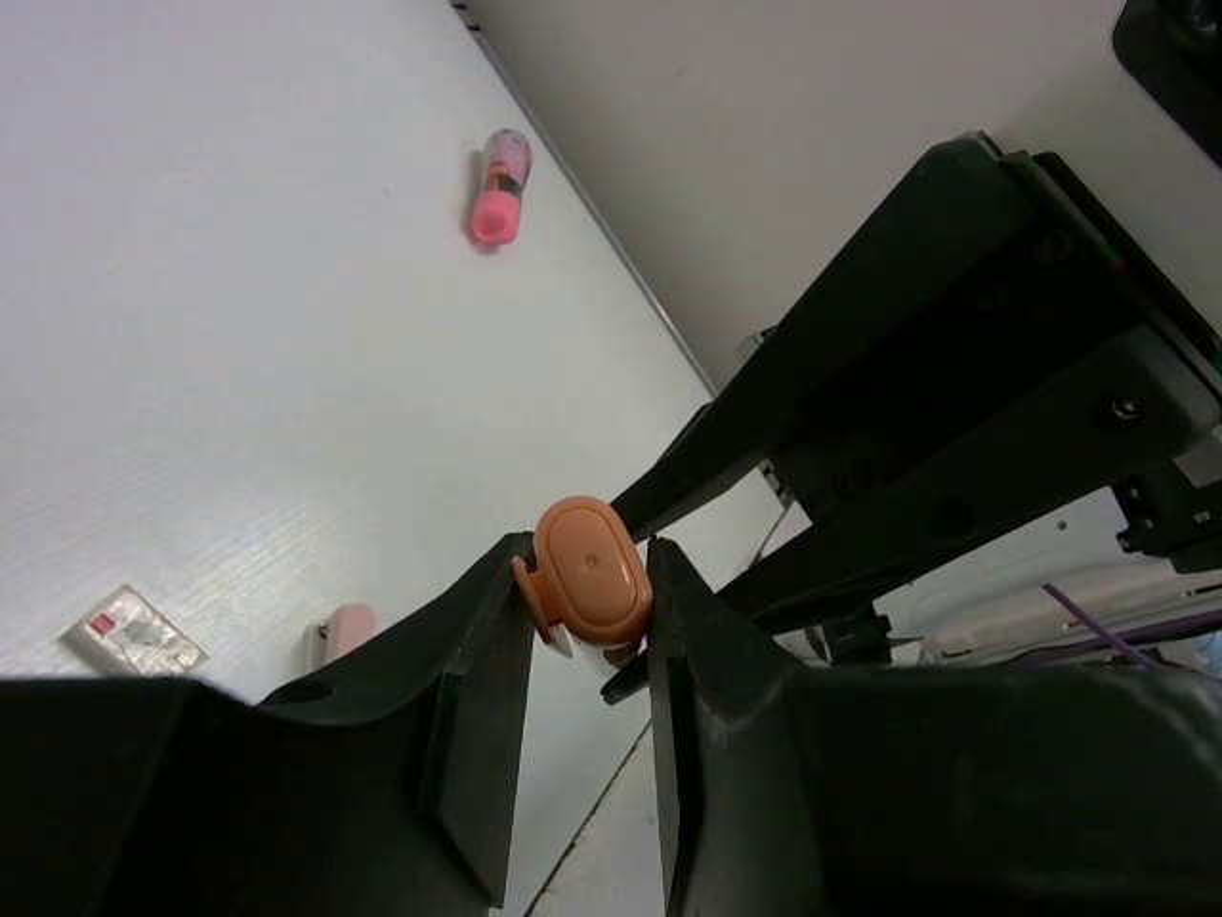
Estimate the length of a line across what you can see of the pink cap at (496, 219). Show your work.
Real size ≈ 4.8 cm
Endpoints: (496, 190), (496, 243)
Size in pixels = 243 - 190 = 53 px
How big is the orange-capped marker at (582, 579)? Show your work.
Real size ≈ 2.6 cm
Endpoints: (550, 507), (613, 647)
Size in pixels = √((613 - 550)² + (647 - 507)²) = 154 px
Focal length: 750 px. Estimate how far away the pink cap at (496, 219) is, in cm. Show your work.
Distance from the camera = focal length · real size / size in pixels = 750 · 4.8 / 53 = 67.9 cm
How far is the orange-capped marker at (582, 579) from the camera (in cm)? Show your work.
Distance from the camera = focal length · real size / size in pixels = 750 · 2.6 / 154 = 12.7 cm
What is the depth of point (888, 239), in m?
0.145
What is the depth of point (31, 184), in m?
0.429
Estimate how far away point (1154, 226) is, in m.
0.135
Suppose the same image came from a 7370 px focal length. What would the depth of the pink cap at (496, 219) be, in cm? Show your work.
Distance from the camera = focal length · real size / size in pixels = 7370 · 4.8 / 53 = 667.5 cm
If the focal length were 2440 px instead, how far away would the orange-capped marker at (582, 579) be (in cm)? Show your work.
Distance from the camera = focal length · real size / size in pixels = 2440 · 2.6 / 154 = 41.2 cm
